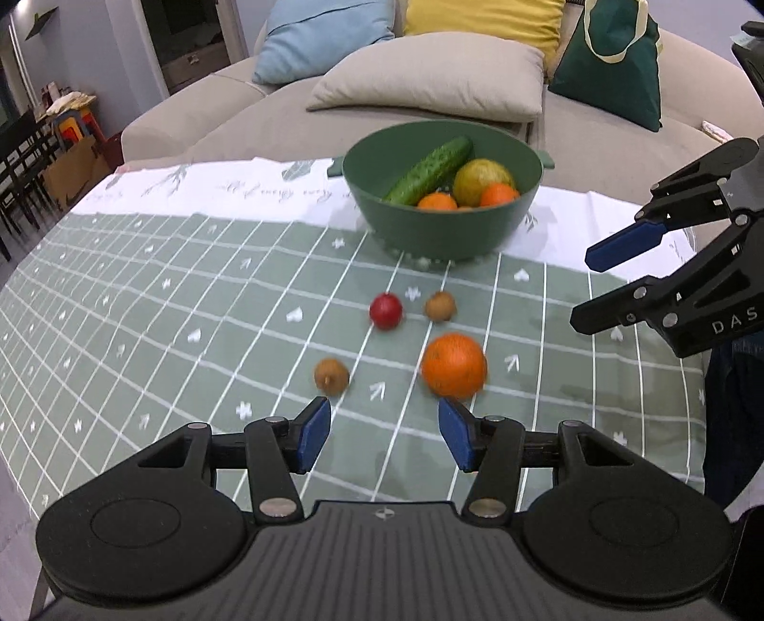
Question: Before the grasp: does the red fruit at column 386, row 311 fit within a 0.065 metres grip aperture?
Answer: yes

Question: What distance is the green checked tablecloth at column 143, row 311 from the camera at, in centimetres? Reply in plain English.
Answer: From the viewpoint of this photo, the green checked tablecloth at column 143, row 311 is 34.1 centimetres away.

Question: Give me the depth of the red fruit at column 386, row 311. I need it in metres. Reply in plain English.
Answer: The red fruit at column 386, row 311 appears at a camera distance of 0.283 metres.

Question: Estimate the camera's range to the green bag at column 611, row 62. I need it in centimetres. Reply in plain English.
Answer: From where the picture was taken, the green bag at column 611, row 62 is about 43.9 centimetres away.

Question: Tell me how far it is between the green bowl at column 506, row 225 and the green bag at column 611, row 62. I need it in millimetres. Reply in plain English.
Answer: The green bowl at column 506, row 225 and the green bag at column 611, row 62 are 550 millimetres apart.

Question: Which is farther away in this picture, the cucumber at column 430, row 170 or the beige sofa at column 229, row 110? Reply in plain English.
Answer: As for the cucumber at column 430, row 170 and the beige sofa at column 229, row 110, the farther away is the beige sofa.

